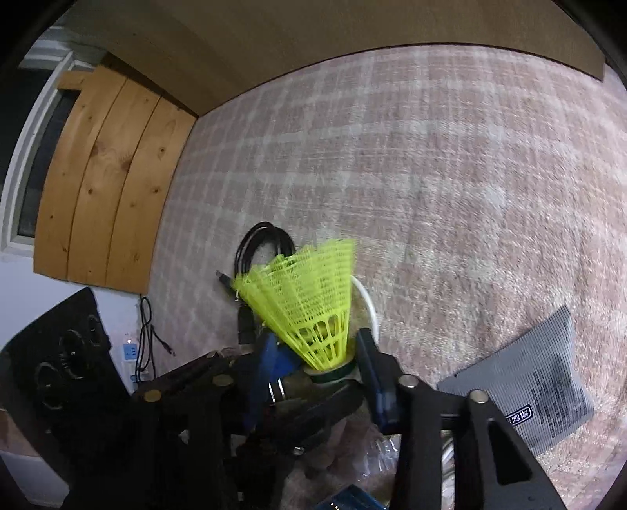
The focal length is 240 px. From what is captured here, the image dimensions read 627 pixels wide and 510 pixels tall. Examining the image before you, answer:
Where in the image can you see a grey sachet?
[526,376]

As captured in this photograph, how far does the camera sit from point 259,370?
0.287ft

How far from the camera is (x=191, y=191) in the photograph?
308 millimetres

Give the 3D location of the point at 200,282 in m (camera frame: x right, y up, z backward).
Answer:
(-0.129, -0.014, -0.254)

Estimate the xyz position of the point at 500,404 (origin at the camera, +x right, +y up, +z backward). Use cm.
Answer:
(9.5, -6.9, -8.1)

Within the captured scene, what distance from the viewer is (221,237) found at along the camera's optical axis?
23.7 cm

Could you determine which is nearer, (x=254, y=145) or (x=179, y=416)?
(x=179, y=416)

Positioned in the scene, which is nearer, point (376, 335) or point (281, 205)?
point (376, 335)

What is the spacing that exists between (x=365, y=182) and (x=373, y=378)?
0.388 feet

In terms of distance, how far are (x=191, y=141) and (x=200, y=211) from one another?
19.6cm

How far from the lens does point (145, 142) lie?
0.31 meters

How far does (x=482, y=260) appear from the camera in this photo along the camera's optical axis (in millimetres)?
103

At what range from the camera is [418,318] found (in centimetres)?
12.1

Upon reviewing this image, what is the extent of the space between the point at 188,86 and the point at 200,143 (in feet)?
0.35

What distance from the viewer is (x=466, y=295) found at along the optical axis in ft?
0.35

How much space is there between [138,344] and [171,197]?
31.3 centimetres

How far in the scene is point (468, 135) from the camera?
10.8 centimetres
